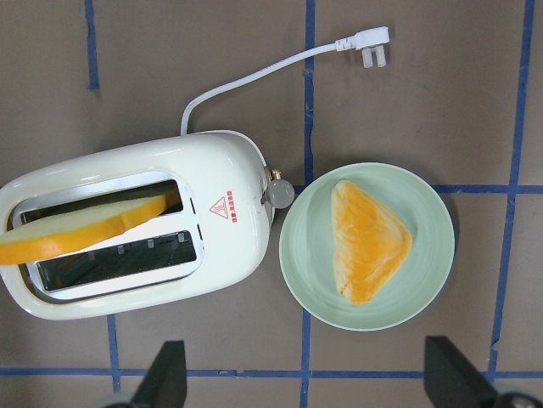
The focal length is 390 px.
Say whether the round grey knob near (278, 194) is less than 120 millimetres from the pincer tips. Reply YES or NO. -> NO.
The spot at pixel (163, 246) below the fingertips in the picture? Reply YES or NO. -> NO.
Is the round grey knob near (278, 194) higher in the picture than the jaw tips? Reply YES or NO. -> YES.
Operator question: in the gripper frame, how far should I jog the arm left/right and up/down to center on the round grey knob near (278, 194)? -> Left by 9 millimetres / up by 50 millimetres.
